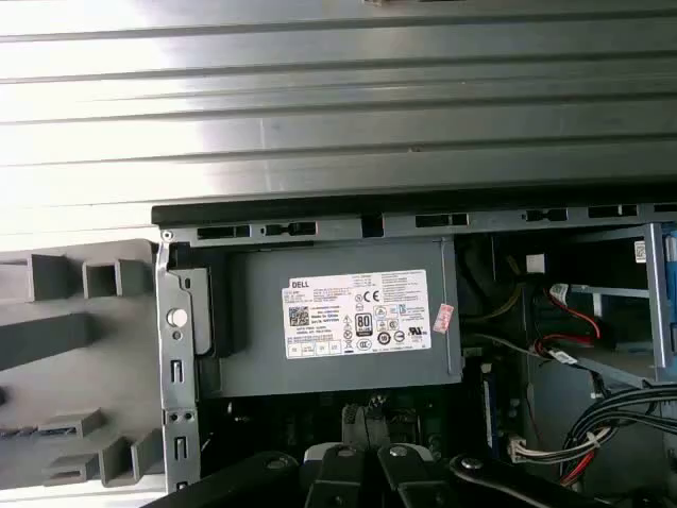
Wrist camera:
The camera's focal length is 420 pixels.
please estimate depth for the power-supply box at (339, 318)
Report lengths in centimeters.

22.4 centimeters

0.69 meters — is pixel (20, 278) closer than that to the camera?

Yep

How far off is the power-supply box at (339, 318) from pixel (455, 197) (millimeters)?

87 millimeters

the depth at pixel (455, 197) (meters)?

0.218 meters

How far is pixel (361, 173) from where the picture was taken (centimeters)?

38.4 centimeters

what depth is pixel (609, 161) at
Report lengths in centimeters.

38.7 centimeters

